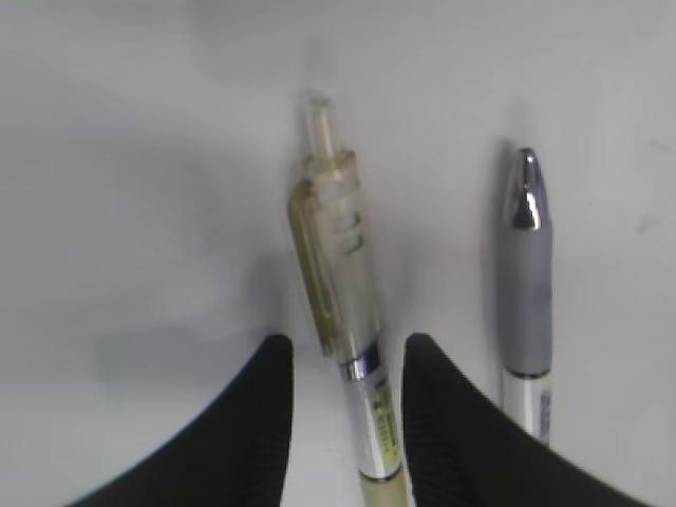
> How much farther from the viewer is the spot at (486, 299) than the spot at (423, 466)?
2.2 centimeters
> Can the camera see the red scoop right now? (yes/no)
no
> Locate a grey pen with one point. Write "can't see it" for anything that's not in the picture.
(526, 274)
